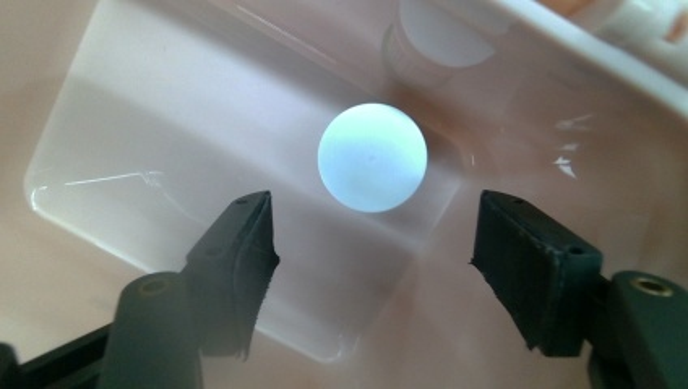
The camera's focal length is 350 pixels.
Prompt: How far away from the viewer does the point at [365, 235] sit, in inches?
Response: ~7.5 inches.

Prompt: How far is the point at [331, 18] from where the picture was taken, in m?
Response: ~0.172 metres.

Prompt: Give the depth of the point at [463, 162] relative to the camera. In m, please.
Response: ~0.182 metres.

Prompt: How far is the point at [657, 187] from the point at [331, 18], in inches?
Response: ~5.8 inches.

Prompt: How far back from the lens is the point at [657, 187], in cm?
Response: ~7.6 centimetres.

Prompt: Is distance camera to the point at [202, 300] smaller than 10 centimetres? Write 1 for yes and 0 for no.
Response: 1

